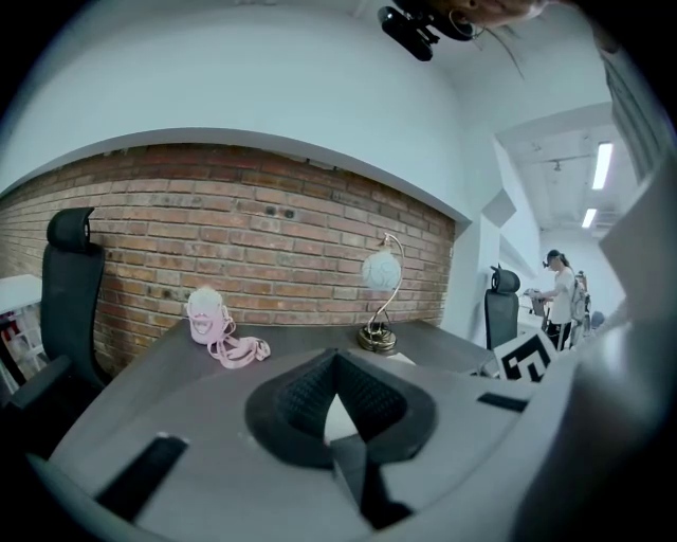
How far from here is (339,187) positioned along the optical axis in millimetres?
635

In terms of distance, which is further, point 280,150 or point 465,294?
point 465,294

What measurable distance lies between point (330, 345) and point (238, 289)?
390mm

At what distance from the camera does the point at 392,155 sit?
56.1cm

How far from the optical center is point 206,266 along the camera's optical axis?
19.00 inches

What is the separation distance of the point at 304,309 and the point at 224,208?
49.4 centimetres

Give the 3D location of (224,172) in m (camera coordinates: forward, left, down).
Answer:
(0.466, 0.422, -0.369)

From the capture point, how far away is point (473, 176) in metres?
0.779

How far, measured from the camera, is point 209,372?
0.895 ft

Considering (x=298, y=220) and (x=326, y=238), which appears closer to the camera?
(x=298, y=220)

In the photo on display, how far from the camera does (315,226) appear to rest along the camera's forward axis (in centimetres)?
61.7

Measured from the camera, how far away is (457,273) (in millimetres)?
924

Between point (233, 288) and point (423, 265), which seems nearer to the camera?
point (233, 288)

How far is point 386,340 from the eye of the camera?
1.782ft

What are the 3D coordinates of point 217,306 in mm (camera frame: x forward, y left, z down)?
(386, 343, 102)

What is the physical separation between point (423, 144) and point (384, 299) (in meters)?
0.819

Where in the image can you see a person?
(557, 291)

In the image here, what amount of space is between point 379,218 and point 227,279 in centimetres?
69.1
